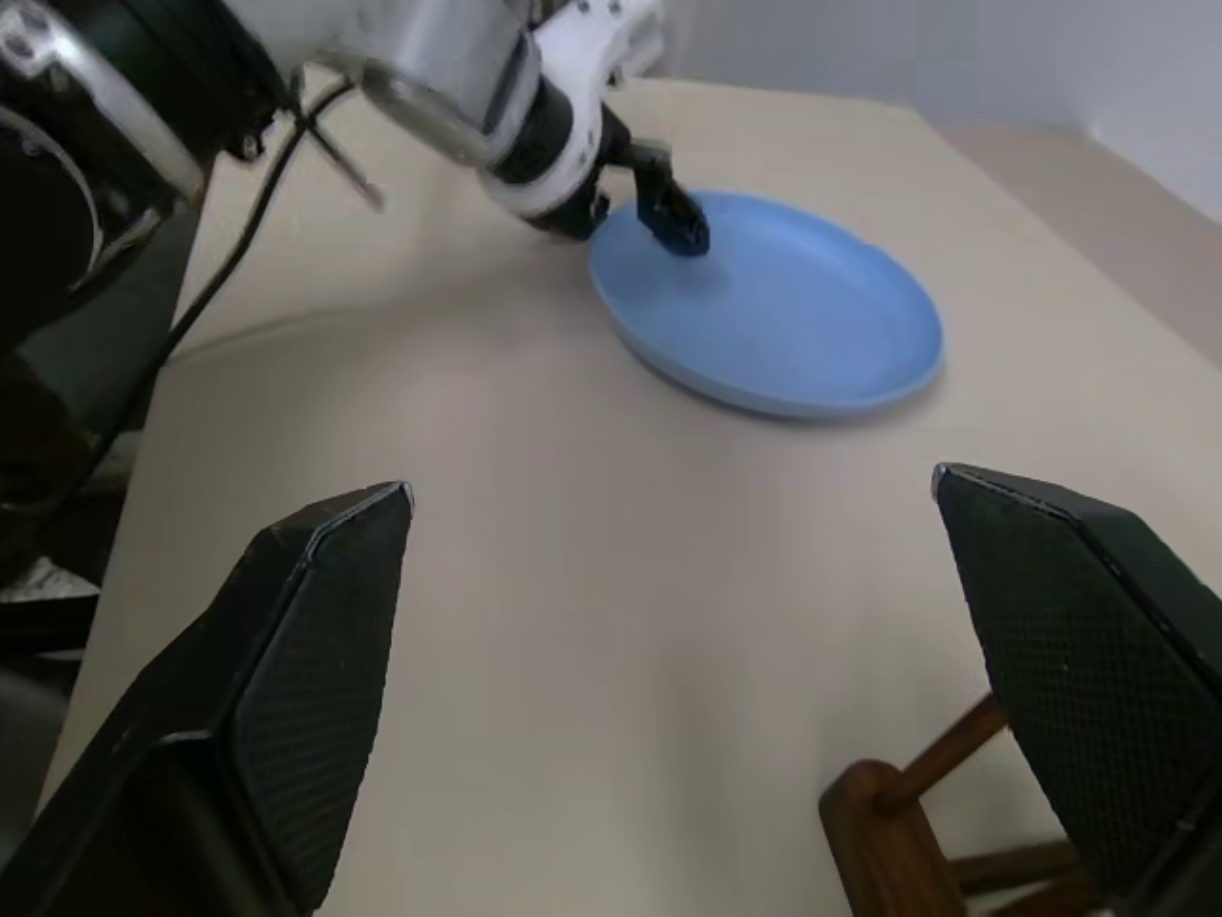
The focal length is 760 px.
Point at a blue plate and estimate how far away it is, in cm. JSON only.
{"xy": [795, 319], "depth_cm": 40.7}
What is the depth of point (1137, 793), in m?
0.07
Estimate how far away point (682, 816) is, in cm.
22.1
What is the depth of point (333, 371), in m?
0.33
